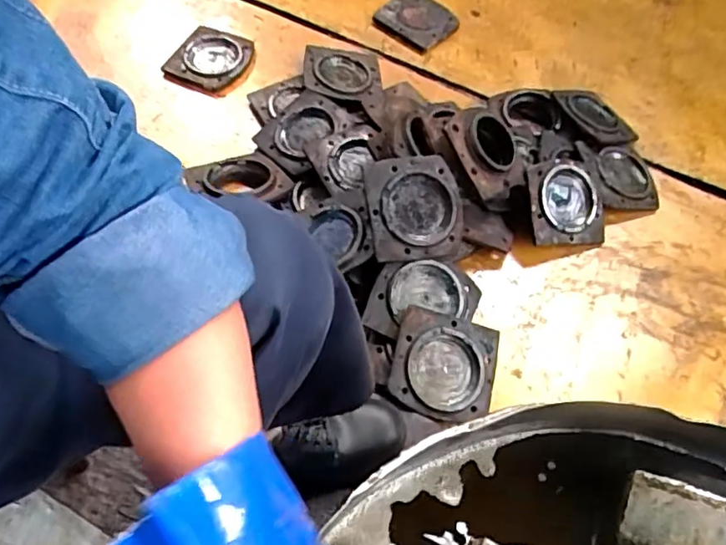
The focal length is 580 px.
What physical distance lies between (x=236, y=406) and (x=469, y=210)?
0.871 m

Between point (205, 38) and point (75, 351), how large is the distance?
5.481 feet

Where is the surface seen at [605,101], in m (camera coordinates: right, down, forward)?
(0.603, -0.425, 1.411)

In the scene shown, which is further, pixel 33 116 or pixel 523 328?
pixel 523 328

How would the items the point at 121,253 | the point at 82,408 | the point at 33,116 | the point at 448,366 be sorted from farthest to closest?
the point at 448,366 → the point at 82,408 → the point at 121,253 → the point at 33,116

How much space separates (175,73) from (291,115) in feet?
1.271

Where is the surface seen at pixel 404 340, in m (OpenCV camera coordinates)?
(0.065, 0.105, 0.891)

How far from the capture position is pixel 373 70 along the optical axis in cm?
176.2

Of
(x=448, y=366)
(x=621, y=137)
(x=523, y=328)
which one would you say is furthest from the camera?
(x=621, y=137)

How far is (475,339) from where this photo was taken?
0.918 metres

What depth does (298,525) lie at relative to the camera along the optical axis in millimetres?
286

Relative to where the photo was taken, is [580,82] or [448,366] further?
[580,82]

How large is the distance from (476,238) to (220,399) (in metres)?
0.833

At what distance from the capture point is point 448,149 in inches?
43.06

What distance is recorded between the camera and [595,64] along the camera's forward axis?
5.283 ft

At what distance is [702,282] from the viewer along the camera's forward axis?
1.069 meters

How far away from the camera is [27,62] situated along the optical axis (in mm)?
249

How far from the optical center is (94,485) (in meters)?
0.794

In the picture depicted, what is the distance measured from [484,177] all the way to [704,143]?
68.1 centimetres

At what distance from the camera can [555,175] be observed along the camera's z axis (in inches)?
44.54

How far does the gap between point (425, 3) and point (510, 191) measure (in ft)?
5.747

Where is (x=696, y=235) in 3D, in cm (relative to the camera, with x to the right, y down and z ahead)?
(67.8, -7.6, 114.5)
